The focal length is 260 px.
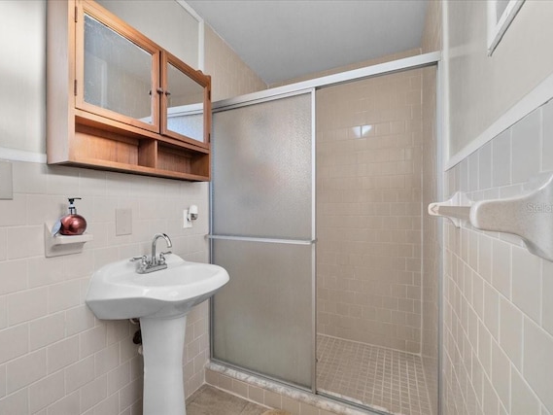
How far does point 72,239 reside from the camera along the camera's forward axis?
1.00 metres

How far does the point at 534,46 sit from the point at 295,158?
1.20m

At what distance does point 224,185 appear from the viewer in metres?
1.83

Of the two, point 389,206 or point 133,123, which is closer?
point 133,123

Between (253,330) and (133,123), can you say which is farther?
(253,330)

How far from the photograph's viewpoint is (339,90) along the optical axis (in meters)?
2.55

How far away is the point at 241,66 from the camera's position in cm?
247

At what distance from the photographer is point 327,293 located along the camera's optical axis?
259 centimetres

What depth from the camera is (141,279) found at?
49.0 inches

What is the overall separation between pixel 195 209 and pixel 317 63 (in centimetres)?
190

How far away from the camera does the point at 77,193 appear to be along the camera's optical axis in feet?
3.63

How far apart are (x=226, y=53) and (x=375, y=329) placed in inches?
108

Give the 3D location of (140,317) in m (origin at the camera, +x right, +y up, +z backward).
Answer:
(-0.60, -0.48, -1.14)

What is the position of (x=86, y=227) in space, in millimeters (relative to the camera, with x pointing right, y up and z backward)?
(-846, -91, -1144)

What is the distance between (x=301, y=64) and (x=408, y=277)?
2204 millimetres

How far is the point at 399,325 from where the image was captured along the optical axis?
91.6 inches

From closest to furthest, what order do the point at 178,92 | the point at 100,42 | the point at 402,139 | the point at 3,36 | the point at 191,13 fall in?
the point at 3,36, the point at 100,42, the point at 178,92, the point at 191,13, the point at 402,139

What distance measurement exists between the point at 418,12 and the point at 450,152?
141cm

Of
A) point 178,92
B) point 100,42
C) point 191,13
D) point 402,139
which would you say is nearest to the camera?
point 100,42

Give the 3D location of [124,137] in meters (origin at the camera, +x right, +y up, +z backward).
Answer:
(-0.76, 0.35, -1.29)

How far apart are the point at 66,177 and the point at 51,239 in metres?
0.26

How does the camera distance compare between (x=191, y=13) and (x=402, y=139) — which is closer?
(x=191, y=13)

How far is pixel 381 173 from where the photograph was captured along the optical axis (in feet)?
7.84
